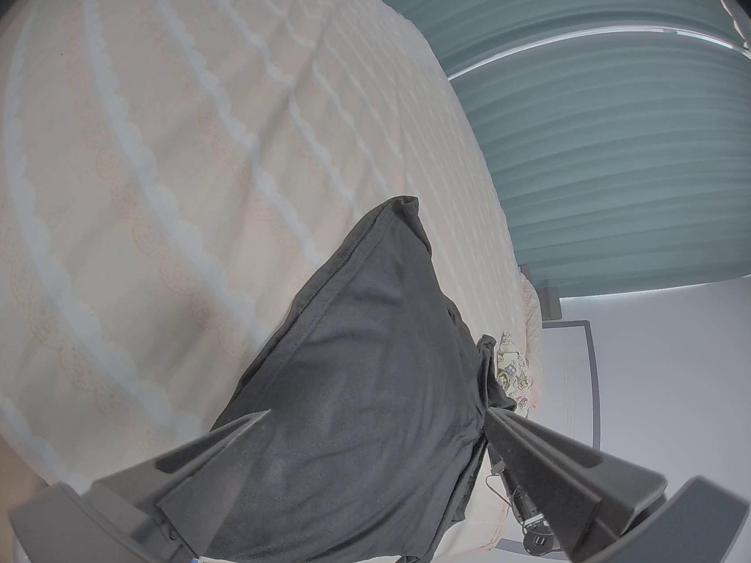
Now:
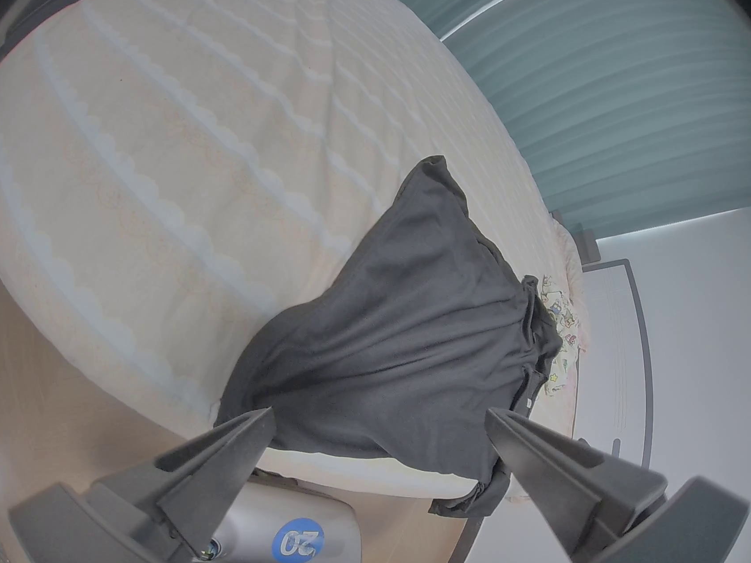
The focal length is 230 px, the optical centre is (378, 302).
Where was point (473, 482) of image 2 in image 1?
[396, 557]
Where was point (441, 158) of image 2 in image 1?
[414, 199]
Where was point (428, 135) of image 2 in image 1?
[403, 171]
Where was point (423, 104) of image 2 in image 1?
[407, 135]
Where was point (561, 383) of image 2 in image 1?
hidden
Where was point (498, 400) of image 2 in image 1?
[431, 477]
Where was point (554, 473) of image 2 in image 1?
on the gripper
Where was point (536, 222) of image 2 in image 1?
[504, 277]
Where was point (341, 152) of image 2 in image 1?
[275, 173]
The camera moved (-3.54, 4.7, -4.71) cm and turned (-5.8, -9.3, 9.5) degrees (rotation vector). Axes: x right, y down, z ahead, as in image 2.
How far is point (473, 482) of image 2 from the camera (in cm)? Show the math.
In image 1: (396, 557)
Lens distortion: too large to triangulate
Estimated depth: about 28.6 cm
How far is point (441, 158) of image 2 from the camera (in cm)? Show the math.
In image 1: (414, 199)
Lens distortion: too large to triangulate
Estimated depth: about 27.9 cm
